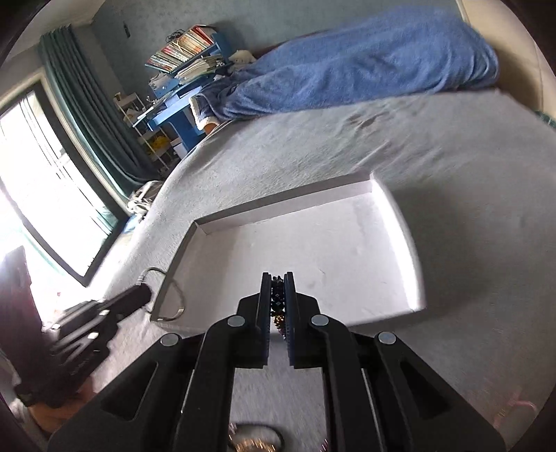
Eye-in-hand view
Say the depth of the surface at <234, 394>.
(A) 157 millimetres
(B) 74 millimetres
A
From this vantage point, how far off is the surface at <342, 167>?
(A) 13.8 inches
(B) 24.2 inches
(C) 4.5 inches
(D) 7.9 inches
A
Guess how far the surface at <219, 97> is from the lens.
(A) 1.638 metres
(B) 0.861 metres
B
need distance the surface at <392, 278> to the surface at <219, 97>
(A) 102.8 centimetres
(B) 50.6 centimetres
A
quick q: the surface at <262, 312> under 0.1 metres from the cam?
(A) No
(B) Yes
B
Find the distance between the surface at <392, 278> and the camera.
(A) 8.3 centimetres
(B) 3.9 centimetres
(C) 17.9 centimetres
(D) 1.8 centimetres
C
